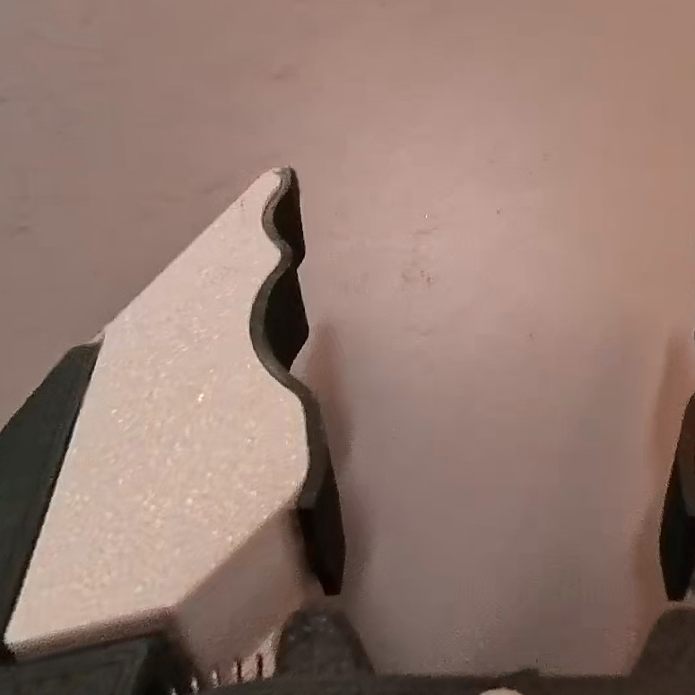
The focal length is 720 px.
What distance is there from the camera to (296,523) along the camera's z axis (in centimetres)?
7.6

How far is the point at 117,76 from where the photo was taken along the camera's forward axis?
0.23 metres

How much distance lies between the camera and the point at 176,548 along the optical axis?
7.4 cm

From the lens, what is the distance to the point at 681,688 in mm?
53

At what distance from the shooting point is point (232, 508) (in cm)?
7.6

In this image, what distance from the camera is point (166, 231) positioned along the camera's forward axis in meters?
0.21

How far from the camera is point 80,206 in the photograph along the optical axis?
21.6cm

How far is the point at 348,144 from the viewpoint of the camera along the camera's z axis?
20.7 centimetres

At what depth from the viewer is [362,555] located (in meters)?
0.18
